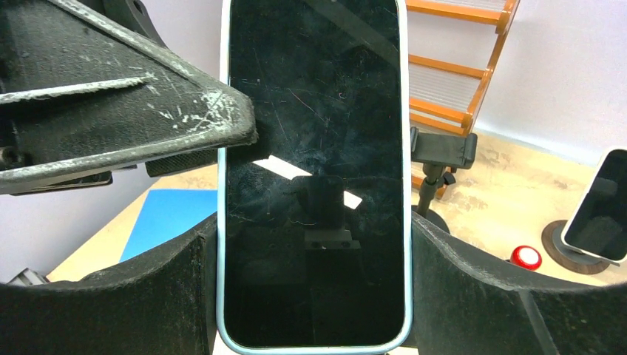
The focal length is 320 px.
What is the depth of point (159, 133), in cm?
9.8
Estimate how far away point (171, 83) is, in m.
0.097
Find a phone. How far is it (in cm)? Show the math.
Pixel: (314, 297)
Edge pixels: (219, 177), (410, 177)
Size in the image = 410 − 219 = 191 px
Actual size ≈ 7.3 cm
Distance from the camera = focal length × actual size / size in the image = 320 × 7.3 / 191 = 12.2 cm
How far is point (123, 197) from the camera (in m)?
0.649
